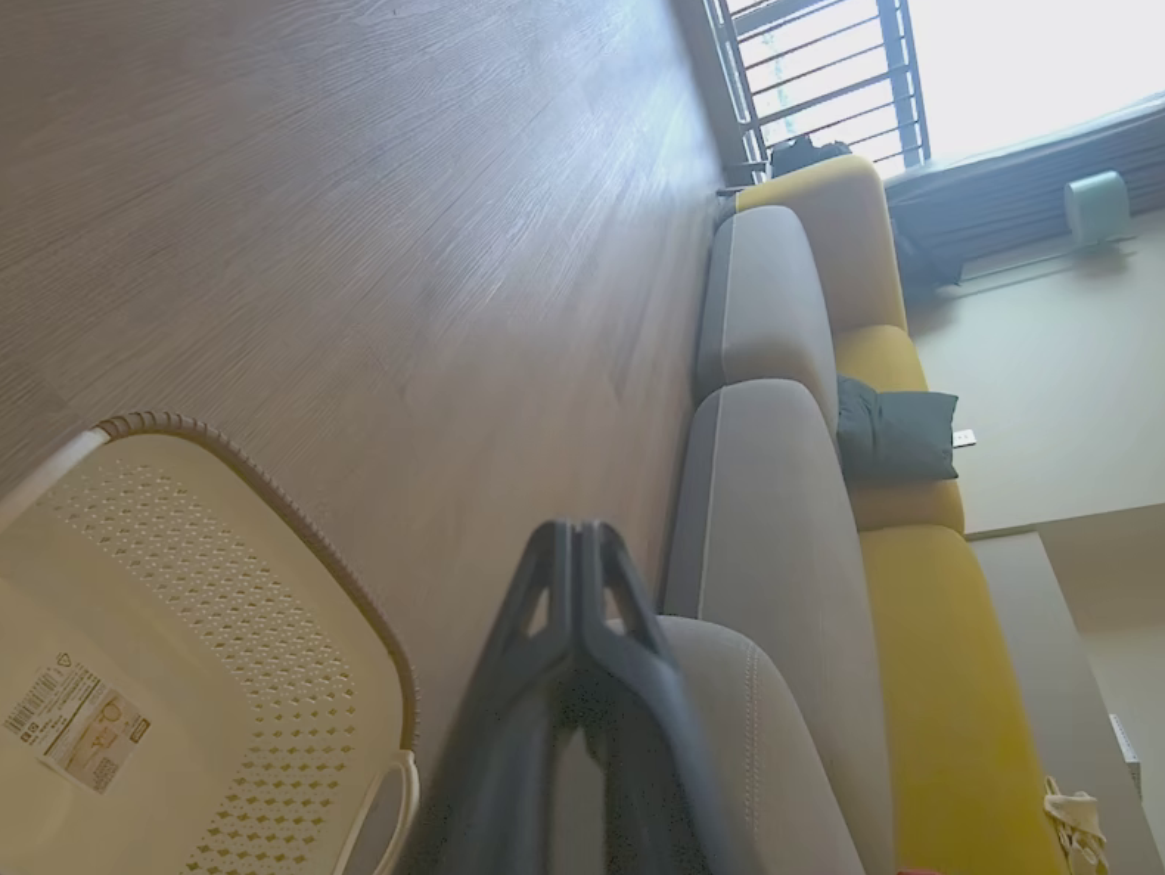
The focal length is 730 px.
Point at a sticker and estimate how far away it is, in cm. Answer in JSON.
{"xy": [72, 717], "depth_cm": 43.8}
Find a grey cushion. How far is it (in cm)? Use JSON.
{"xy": [767, 319], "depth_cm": 203.2}
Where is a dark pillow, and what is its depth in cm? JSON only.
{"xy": [891, 422], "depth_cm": 216.2}
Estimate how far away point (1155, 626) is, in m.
2.16
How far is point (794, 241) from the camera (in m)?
2.45
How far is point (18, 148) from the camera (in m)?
0.49
